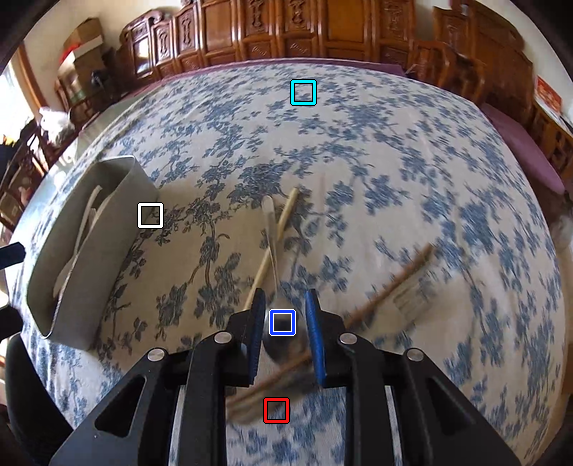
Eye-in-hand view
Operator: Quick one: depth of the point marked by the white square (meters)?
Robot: The z-distance from the camera to the point marked by the white square is 0.206 m.
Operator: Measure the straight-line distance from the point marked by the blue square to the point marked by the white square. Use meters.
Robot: Straight-line distance, the point marked by the blue square to the point marked by the white square: 0.178 m.
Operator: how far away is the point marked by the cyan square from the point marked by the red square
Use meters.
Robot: Between the point marked by the red square and the point marked by the cyan square, the distance is 0.425 m.
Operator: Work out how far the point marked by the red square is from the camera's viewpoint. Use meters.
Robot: The depth of the point marked by the red square is 0.111 m.
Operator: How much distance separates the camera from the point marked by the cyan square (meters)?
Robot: The picture puts the point marked by the cyan square at a depth of 0.320 m.
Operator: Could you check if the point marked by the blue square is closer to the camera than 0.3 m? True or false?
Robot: true
